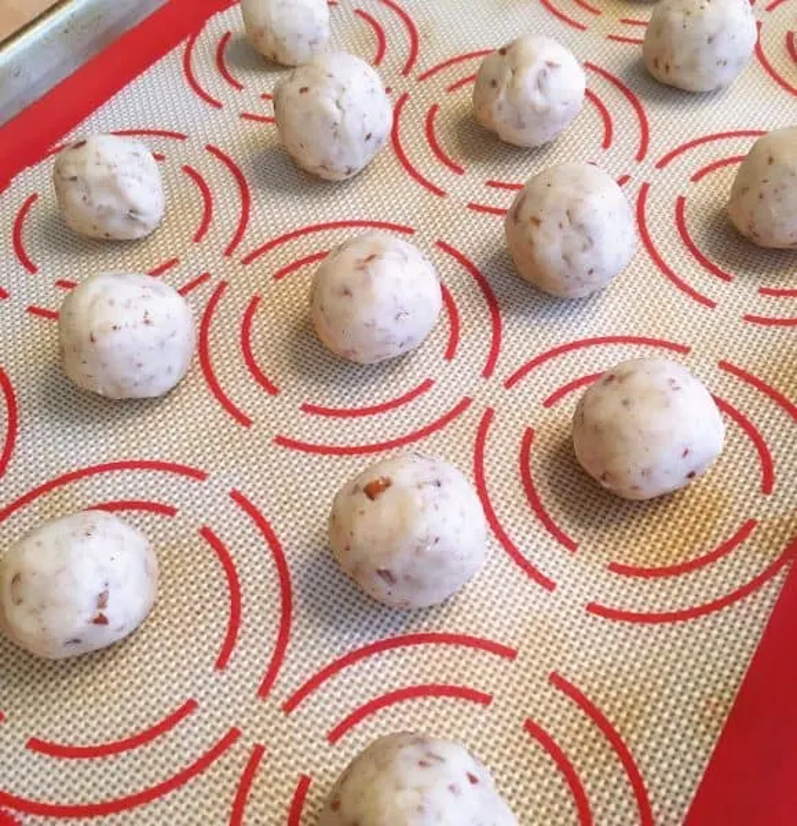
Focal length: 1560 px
* **depth of the dough ball at (416, 786) (inches):** 9.8
